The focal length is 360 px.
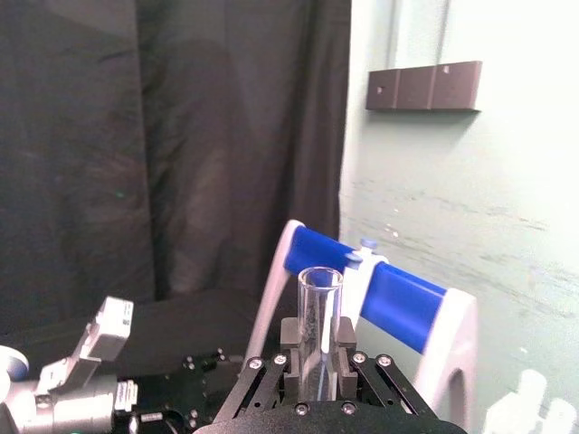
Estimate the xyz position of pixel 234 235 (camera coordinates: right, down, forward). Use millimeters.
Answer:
(-135, 45, 894)

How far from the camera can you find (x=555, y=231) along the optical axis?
604mm

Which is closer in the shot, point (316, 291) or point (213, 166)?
point (316, 291)

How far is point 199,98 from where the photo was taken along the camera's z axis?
759 mm

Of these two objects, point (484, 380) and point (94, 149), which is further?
point (484, 380)

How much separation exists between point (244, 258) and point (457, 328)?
0.65 m

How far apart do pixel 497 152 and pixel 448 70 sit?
0.601 ft

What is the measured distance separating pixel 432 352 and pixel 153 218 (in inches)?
24.68

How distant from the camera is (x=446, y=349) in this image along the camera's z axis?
0.33 m

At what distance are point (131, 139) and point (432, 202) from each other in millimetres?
643

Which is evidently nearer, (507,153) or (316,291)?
(316,291)

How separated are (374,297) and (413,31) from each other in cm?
62.9

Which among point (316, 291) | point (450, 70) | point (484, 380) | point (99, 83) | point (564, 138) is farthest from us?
point (484, 380)

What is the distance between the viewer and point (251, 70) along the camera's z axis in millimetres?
800

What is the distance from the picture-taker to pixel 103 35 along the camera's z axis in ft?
2.02

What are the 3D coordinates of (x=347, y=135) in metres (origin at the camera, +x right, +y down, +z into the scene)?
(0.157, -0.220, 0.948)

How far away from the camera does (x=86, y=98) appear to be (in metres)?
0.63

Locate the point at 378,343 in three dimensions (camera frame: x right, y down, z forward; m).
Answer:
(0.245, 0.343, 0.969)

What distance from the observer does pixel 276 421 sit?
0.10 meters

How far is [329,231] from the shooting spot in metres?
0.99

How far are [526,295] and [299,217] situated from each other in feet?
1.74

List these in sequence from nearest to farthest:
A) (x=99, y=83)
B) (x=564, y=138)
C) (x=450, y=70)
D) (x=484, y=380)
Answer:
(x=564, y=138) < (x=99, y=83) < (x=450, y=70) < (x=484, y=380)

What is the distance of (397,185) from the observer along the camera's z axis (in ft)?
2.79
